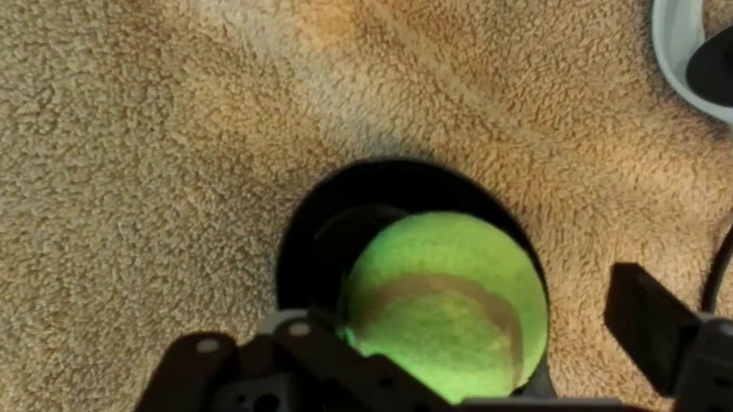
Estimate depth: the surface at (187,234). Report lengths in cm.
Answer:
18.4 cm
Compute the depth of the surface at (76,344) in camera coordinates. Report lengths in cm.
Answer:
17.6 cm
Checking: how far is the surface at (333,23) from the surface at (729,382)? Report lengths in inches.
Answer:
6.4 in
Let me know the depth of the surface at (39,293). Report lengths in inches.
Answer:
6.9 in
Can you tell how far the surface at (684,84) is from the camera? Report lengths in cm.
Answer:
21.3 cm
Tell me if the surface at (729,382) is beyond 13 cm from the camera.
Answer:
no
